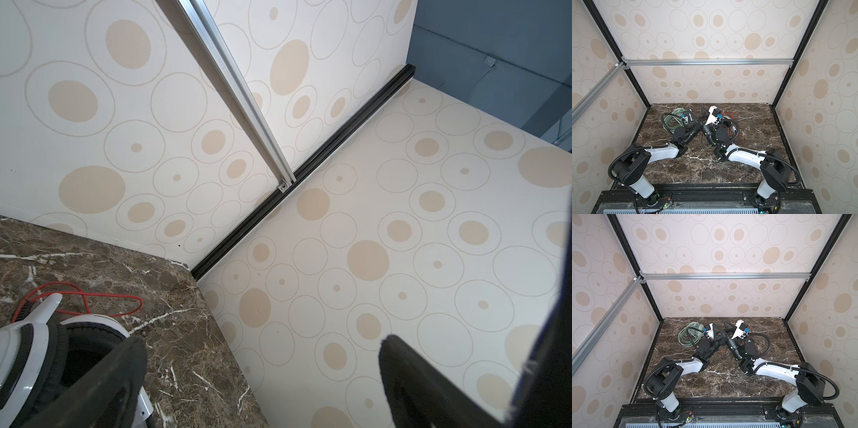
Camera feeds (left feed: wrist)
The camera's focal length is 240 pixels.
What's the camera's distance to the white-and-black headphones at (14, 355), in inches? 6.8 inches
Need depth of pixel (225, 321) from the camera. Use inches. 29.0 inches
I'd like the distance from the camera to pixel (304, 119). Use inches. 26.3 inches
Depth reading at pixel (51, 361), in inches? 7.4 inches
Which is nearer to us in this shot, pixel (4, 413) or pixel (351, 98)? pixel (4, 413)
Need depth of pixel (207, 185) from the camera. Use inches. 23.5 inches
